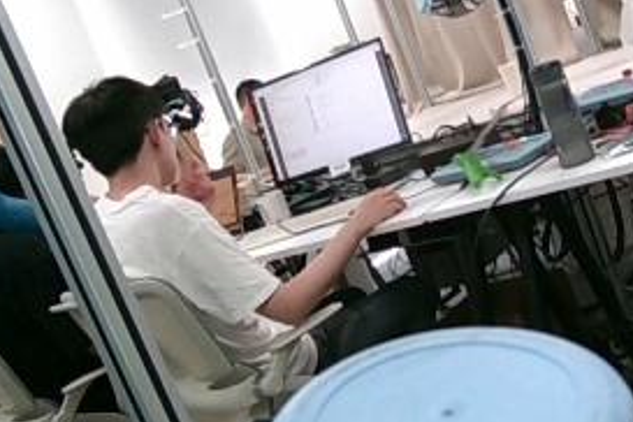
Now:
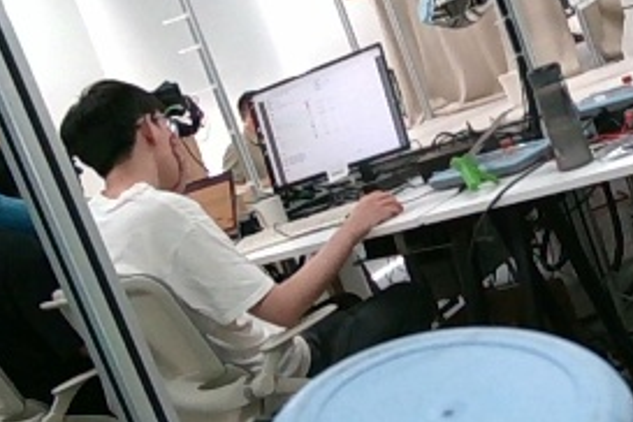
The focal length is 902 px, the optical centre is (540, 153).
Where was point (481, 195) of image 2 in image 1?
[483, 193]
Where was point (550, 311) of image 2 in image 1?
[553, 302]
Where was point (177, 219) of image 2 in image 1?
[182, 221]
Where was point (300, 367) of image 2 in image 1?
[307, 364]
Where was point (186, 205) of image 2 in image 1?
[190, 207]
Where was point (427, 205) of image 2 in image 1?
[430, 201]
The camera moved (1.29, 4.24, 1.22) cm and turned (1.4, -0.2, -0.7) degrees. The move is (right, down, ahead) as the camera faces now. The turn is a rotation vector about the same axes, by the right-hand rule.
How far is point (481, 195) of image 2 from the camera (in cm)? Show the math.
Match in image 1: (483, 193)
Lens distortion: small
Without the rotation = (483, 193) rotated by (-1.4, 0.2, 0.7) degrees = (485, 214)
Shift in y = 214 - 195 = 19 px
Pixels from centre = 214 - 153 = 61 px
Depth = (focal length * move down - pixels from centre * move ahead) / shift = (902 * 4.24 - 61 * 1.22) / 19 = (3824.48 - 74.42) / 19 = 3750.06 / 19 = 197.4 cm
